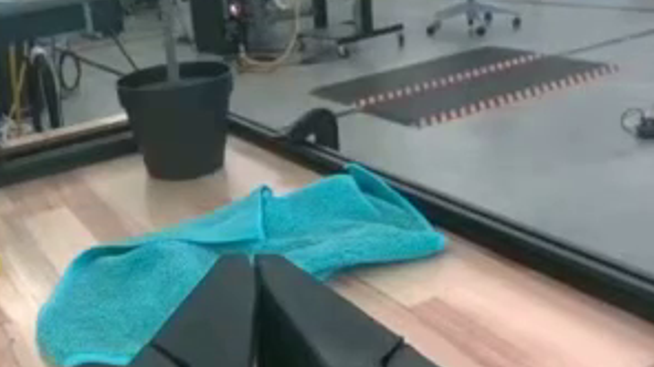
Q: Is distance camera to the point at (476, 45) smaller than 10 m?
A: yes
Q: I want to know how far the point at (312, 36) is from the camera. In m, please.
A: ~5.17 m
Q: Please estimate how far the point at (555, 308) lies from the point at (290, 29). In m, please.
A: ~4.76 m
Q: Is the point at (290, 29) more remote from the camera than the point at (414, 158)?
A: yes
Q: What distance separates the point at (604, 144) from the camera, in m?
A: ~3.19 m
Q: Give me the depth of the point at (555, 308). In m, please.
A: ~0.47 m
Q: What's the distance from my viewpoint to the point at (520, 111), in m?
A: ~3.65 m
